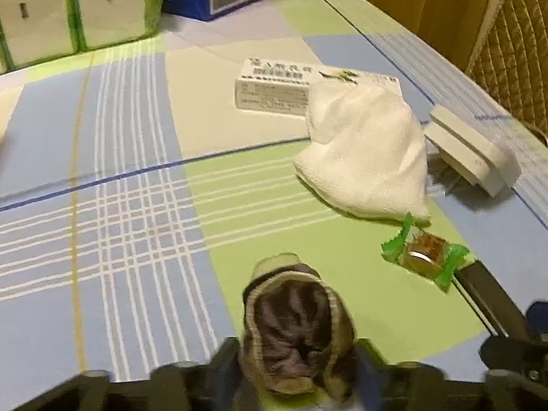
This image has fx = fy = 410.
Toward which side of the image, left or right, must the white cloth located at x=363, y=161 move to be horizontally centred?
left

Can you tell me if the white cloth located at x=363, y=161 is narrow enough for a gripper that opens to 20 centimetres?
yes

